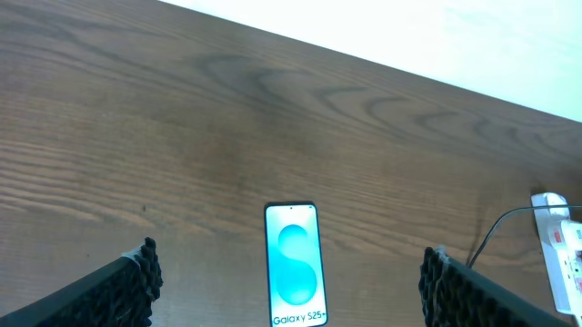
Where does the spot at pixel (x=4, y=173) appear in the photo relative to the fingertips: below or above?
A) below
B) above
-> B)
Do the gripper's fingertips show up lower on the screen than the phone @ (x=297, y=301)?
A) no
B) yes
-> A)
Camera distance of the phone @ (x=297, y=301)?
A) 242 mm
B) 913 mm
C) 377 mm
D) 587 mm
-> C)
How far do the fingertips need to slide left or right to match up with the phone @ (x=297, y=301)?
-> Right: 6 mm
